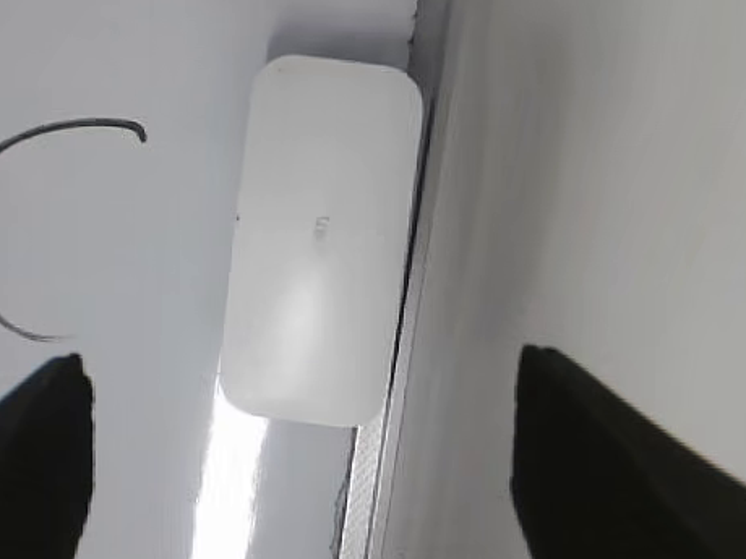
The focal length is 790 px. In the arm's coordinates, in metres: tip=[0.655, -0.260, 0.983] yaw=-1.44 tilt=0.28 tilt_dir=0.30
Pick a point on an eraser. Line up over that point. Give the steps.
Eraser: at (320, 242)
Where the gripper would land: (312, 242)
Error right in the picture ≈ 0.003 m
Error up in the picture ≈ 0.000 m
Picture right, in the arm's axes = (cos(yaw), sin(yaw)) = (cos(-1.44), sin(-1.44)) = (0.130, -0.991)
Picture up, in the arm's axes = (-sin(yaw), cos(yaw)) = (0.991, 0.130)
Move = error right × picture right + error up × picture up = 0.003 × (0.130, -0.991) + 0.000 × (0.991, 0.130) = (0.000, -0.003) m
Target = tip + move = (0.655, -0.260) + (0.000, -0.003) = (0.655, -0.263) m
Length of the move = √(0.000² + (-0.003)²) = 0.003 m
Lined up already (within 0.02 m)? 0.003 < 0.02, so yes
